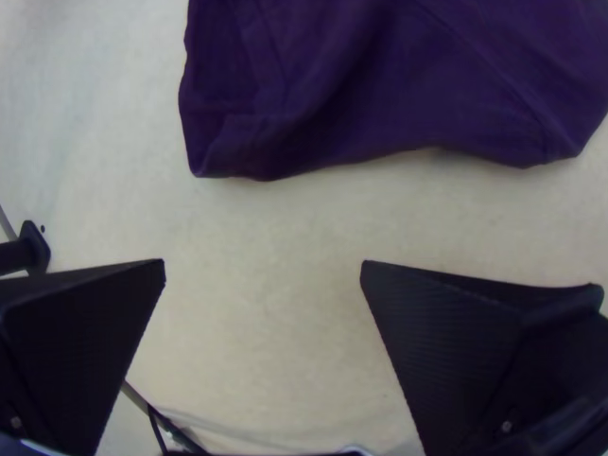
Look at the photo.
> Camera distance of the spot at 318,26?
142 mm
> How far would I have to move to get from the shirt at 416,82 to the spot at 487,186 in a straight line?
64 mm
> Now find how far the spot at 318,26 is from the spot at 1,135.
325 mm
> Depth check: which is nearer the camera, the spot at 146,106 or the spot at 487,186?
the spot at 487,186
> Based on this photo, what's the distance between the spot at 309,158 and the spot at 124,26?
163 mm
> Report the point-to-point distance between the spot at 146,106 and the spot at 277,9.
100 mm
> Which of the shirt at 416,82 and the spot at 124,26 is at the greater distance from the camera?
the spot at 124,26
> How far does the spot at 277,9 lie from the point of view of this shot?
144 mm
